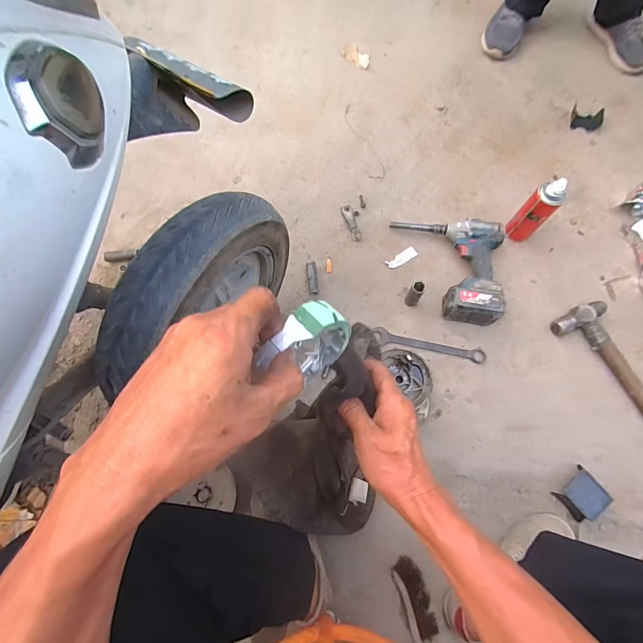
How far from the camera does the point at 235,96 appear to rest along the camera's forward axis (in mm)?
556

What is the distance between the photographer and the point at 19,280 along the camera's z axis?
0.936 feet

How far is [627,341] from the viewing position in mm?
803

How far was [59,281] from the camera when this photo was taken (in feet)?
1.079

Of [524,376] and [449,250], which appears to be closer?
[524,376]

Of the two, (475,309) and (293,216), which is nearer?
(475,309)

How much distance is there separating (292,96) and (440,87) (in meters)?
0.415

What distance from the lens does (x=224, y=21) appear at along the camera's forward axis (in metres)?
1.122

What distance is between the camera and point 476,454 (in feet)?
2.357

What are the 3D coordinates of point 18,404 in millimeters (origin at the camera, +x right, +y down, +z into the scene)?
(-281, 77, 337)

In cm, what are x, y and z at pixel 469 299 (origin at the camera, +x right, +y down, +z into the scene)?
(30.4, -4.5, 74.7)

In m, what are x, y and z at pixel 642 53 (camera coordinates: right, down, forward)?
(0.895, -0.746, 1.014)

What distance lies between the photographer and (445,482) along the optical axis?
0.708 metres

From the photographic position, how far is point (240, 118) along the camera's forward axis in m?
0.585

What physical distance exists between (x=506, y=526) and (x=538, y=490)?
0.320ft

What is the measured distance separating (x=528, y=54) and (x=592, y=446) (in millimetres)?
1085

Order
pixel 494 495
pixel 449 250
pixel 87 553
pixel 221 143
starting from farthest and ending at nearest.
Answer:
pixel 221 143 → pixel 449 250 → pixel 494 495 → pixel 87 553

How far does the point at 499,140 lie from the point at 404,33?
0.464 metres

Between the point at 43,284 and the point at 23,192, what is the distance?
0.079 metres

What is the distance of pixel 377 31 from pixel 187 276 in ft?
3.662

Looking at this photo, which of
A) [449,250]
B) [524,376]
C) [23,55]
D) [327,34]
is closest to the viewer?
[23,55]

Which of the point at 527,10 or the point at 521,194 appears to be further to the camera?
the point at 527,10

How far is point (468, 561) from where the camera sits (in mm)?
302
